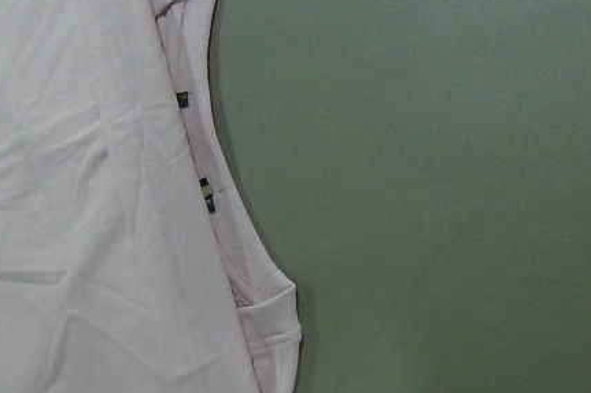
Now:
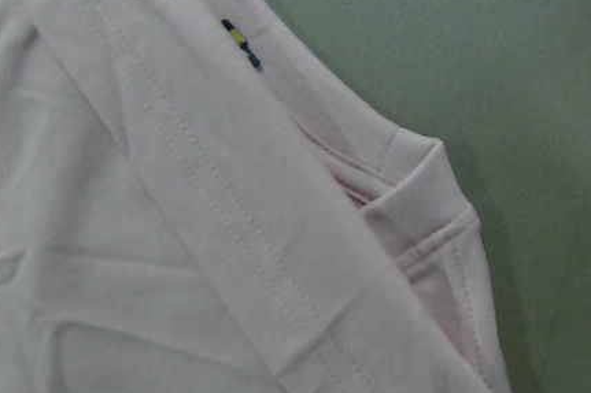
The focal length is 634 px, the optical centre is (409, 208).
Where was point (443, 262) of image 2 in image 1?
[275, 353]
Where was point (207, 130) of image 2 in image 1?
[175, 238]
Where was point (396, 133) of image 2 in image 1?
[274, 272]
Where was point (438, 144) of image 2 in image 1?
[292, 286]
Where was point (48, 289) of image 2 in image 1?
[73, 295]
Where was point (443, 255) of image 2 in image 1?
[276, 349]
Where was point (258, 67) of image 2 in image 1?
[213, 211]
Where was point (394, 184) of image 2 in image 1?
[263, 300]
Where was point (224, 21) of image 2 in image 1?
[203, 179]
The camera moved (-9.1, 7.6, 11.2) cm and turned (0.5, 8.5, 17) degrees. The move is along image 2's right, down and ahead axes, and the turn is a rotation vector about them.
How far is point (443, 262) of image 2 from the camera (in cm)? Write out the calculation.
Same point in image 1: (275, 353)
Lens distortion: small
Without the rotation = (275, 353) rotated by (-0.5, -8.5, -17) degrees = (226, 413)
Disparity in x = 226 - 443 = -217 px
Pixels from centre = 226 - 409 = -183 px
Depth = (focal length * move right - pixels from centre * move ahead) / disparity = (634 * (-9.1) - (-183) * 11.2) / (-217) = (-5769.4 - (-2049.6)) / (-217) = -3719.8 / (-217) = 17.1 cm
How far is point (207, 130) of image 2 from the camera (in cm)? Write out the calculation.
Same point in image 1: (175, 238)
Lens distortion: small
Without the rotation = (175, 238) rotated by (-0.5, -8.5, -17) degrees = (84, 332)
Disparity in y = 332 - 130 = 202 px
Pixels from centre = 332 - 208 = 124 px
Depth = (focal length * move down - pixels from centre * move ahead) / disparity = (634 * 7.6 - 124 * 11.2) / 202 = (4818.4 - 1388.8) / 202 = 3429.6 / 202 = 17.0 cm
